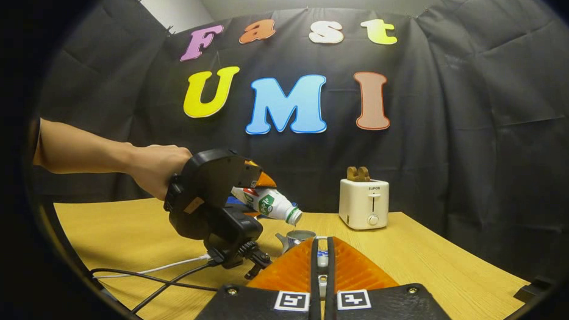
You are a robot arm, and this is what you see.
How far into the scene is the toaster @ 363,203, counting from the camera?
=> Approximately 19.9 in.
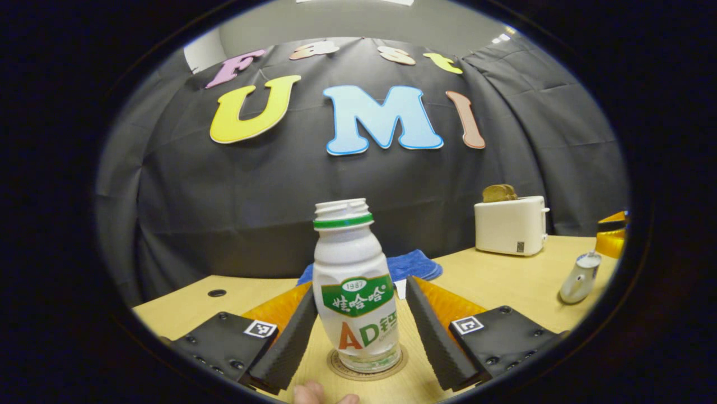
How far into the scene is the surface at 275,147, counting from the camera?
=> Approximately 18.6 in.
